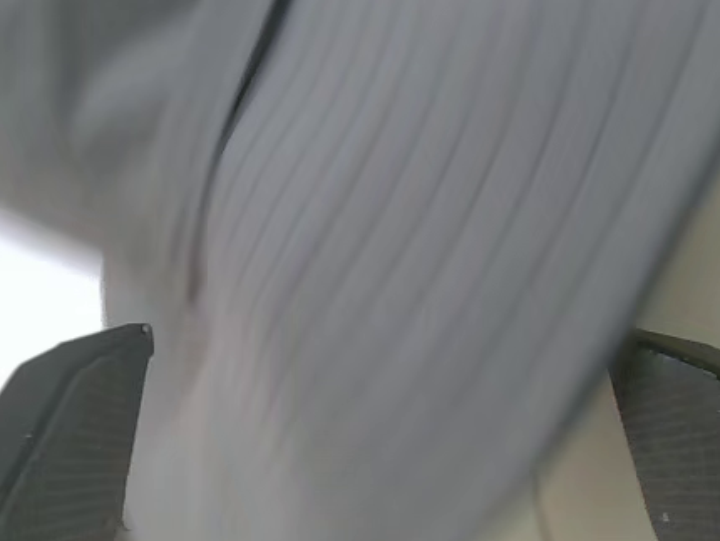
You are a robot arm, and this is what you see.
1. camera to the spot at (x=109, y=397) distance pls
Measure in cm.
approx. 8 cm
2. Guess how far the spot at (x=561, y=51) is from the lens. Measure in cm.
approx. 9 cm
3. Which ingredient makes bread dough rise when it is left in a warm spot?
Yeast
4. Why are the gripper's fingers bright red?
They aren't red; the gripper's fingers are dark grey.
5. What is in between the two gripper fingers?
Ribbed or striped cloth-like material
6. So how far away from us is the spot at (x=282, y=307) in this picture (cm)?
approx. 13 cm
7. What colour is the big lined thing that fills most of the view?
It is grey.
